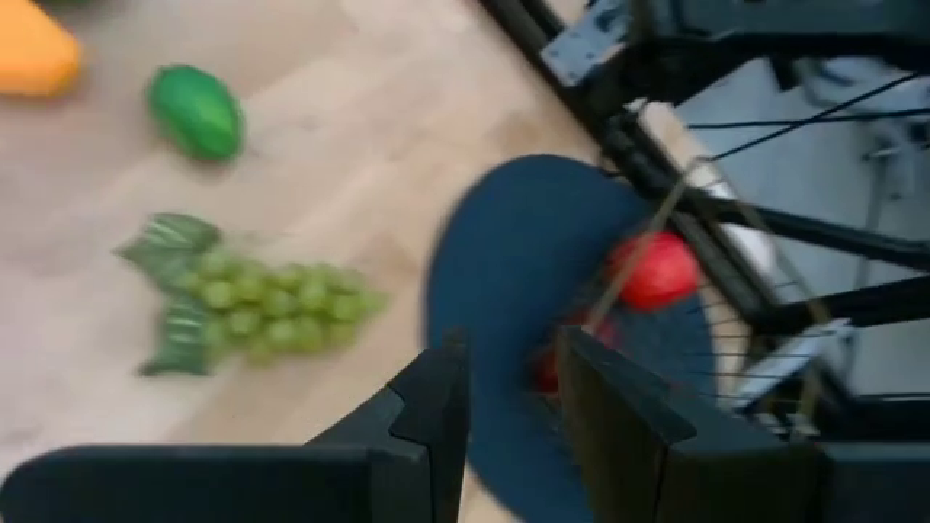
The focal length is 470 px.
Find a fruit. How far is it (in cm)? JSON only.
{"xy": [195, 109], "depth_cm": 29.2}
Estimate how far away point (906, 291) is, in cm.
47.8
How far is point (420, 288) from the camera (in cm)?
38.6
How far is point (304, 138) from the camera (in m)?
0.370
